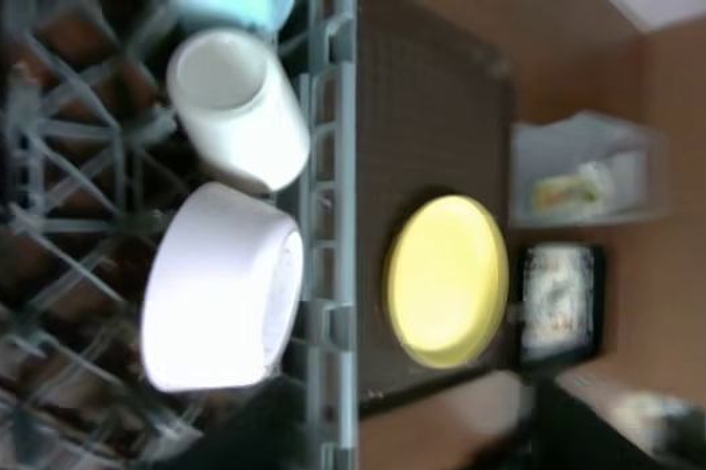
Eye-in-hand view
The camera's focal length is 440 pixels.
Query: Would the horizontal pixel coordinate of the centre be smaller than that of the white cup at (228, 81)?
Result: No
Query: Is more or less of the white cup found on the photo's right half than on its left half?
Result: Less
